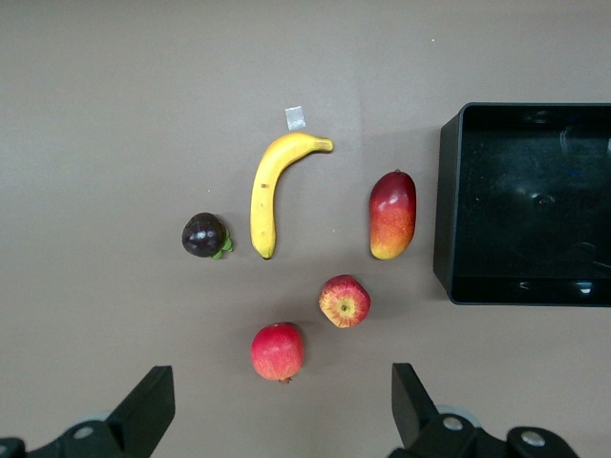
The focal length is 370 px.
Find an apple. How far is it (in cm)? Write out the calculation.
Location: (345, 301)
Edge pixels: (325, 283), (362, 319)
Size in pixels = sqrt((362 - 325)**2 + (319 - 283)**2) = 52 px
True size ~ 7.0 cm
Depth = focal length * true size / size in pixels = 370 * 7.0 / 52 = 49.8 cm
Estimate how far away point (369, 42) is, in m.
0.504
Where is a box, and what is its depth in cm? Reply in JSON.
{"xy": [522, 223], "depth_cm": 53.3}
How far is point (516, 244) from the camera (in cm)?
53.7
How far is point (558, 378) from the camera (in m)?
0.566
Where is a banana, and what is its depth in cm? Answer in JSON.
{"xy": [293, 145], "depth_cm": 50.0}
